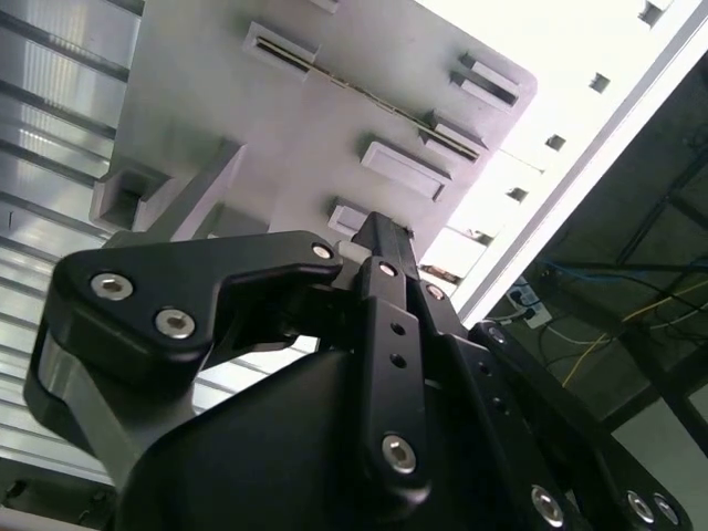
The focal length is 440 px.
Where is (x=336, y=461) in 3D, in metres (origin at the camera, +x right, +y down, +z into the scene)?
(-0.002, 0.031, 0.068)

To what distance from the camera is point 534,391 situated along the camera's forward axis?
10.6 centimetres

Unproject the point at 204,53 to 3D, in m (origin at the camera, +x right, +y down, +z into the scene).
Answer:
(-0.084, -0.119, 0.248)

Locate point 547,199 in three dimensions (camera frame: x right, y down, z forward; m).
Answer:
(0.134, -0.043, 0.301)

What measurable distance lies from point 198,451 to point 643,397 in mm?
1923

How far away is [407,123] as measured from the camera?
26.6cm

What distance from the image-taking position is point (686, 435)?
4.680ft

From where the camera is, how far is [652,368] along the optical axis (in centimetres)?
120.6

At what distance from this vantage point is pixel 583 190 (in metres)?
0.295

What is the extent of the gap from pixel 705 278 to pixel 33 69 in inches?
62.63

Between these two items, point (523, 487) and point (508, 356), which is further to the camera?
point (508, 356)

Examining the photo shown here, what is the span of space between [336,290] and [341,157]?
17.6 centimetres

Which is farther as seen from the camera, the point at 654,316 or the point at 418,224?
the point at 654,316

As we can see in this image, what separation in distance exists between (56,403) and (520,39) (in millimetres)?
272

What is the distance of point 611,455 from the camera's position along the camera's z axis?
0.092 metres

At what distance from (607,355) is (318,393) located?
1.681 meters

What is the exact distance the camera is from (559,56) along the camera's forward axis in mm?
252

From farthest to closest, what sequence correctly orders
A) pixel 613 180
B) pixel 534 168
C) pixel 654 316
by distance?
pixel 654 316 > pixel 613 180 > pixel 534 168

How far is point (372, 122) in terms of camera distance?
266 mm

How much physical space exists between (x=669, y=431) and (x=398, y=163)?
1732 mm

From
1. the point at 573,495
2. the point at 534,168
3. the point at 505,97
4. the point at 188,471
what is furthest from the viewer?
the point at 534,168

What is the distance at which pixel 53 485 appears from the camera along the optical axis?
77.86 inches
